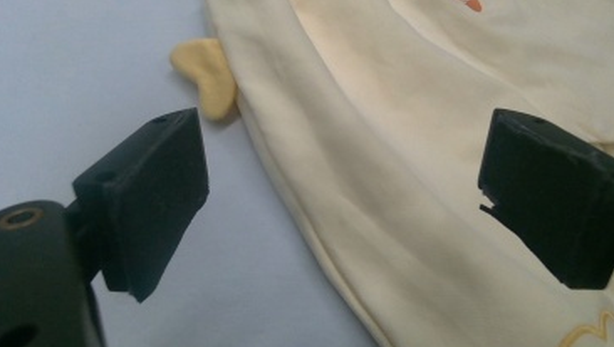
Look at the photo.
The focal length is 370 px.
1. How far do you reckon the surface at (333, 72) is from the surface at (411, 200)?
a) 5.4 centimetres
b) 12.7 centimetres
c) 8.3 centimetres
d) 19.5 centimetres
c
2. How far do you reckon the surface at (467, 134) is from the surface at (515, 212)?
a) 7.6 centimetres
b) 16.1 centimetres
c) 11.1 centimetres
d) 23.4 centimetres
c
3. How far do you reckon the surface at (467, 332) is from the surface at (566, 203)?
a) 9.3 centimetres
b) 4.5 centimetres
c) 40.1 centimetres
d) 19.3 centimetres
a
4. depth of the surface at (467, 134)
a) 9.8 centimetres
b) 19.0 centimetres
b
5. Say which is more distant from the camera: the surface at (431, 217) or the surface at (515, 212).
a) the surface at (431, 217)
b) the surface at (515, 212)
a
